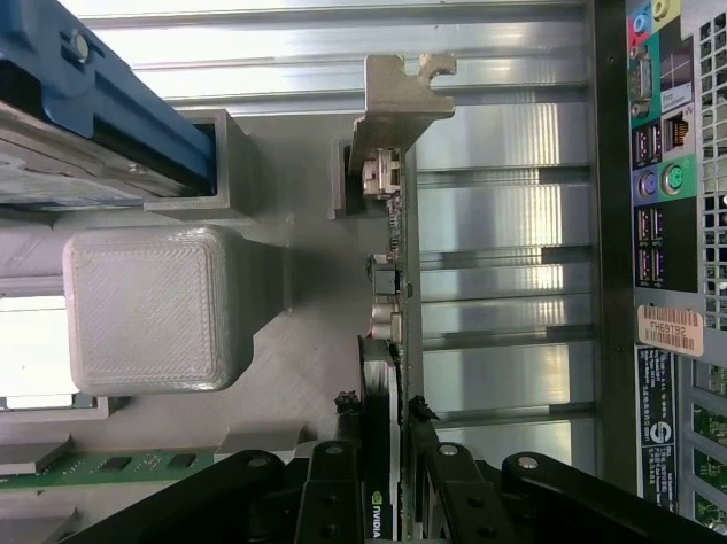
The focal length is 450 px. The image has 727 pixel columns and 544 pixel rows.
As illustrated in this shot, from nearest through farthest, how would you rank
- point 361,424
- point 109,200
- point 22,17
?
1. point 22,17
2. point 361,424
3. point 109,200

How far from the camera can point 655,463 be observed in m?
0.212

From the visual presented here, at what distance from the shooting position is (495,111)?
0.222m

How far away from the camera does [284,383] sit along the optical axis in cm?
21.7

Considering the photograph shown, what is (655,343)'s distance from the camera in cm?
19.7

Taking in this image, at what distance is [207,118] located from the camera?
0.566 ft

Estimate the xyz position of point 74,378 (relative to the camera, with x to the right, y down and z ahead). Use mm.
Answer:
(-49, 18, 75)

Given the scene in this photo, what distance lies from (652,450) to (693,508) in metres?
0.030

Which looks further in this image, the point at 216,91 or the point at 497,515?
the point at 216,91

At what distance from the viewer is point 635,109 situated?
198 mm

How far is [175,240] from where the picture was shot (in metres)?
0.074

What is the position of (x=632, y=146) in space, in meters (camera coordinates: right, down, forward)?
(0.123, -0.057, 0.205)

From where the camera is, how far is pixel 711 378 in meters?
0.194

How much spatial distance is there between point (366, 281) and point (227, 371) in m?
0.144

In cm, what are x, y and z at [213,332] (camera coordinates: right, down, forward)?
(-2.5, 1.0, 7.4)

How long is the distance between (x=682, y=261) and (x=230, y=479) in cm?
18.4

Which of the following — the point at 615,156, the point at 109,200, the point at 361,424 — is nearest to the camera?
the point at 361,424

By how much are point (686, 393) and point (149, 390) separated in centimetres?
23.0

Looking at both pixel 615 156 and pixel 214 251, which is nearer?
pixel 214 251

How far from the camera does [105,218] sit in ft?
0.683

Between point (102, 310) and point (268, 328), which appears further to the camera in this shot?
point (268, 328)

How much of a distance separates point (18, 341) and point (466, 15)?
25.5 cm

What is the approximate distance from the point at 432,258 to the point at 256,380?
4.08 inches
